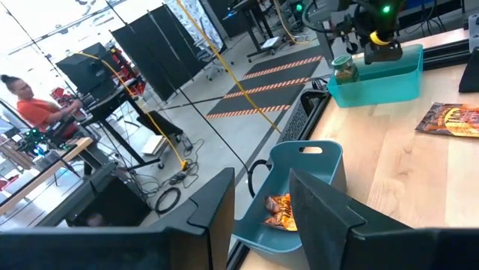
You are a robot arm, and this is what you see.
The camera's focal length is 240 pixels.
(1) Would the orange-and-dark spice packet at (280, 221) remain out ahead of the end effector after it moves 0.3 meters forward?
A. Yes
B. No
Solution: B
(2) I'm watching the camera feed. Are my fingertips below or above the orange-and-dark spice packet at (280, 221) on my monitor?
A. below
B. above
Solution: B
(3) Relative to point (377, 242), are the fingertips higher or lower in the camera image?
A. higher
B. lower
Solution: A
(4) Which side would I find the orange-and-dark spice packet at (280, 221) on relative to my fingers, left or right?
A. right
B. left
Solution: A
